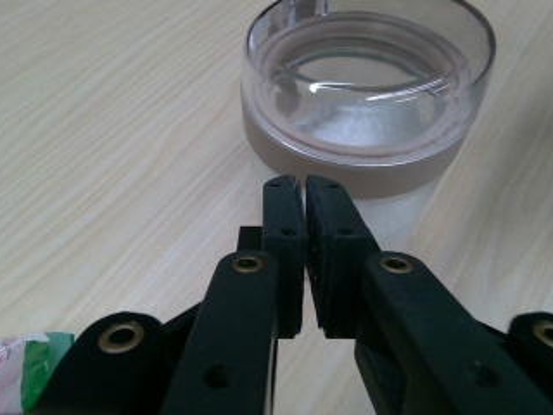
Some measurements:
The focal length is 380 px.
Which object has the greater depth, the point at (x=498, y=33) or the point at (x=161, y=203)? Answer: The point at (x=498, y=33)
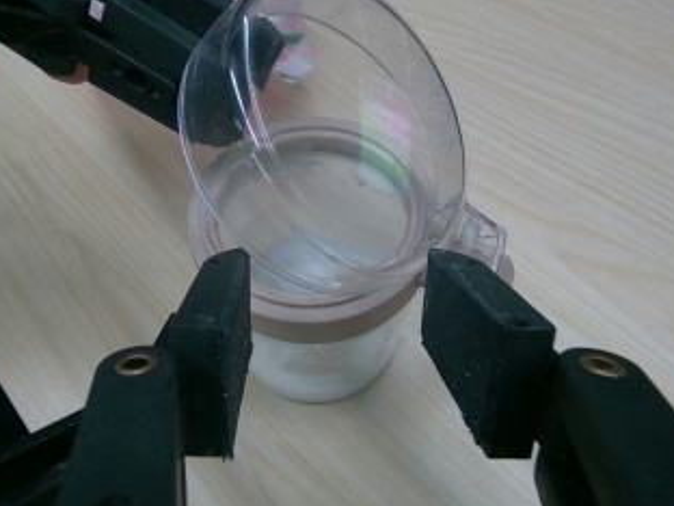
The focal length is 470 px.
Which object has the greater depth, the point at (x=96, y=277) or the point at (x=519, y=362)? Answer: The point at (x=96, y=277)
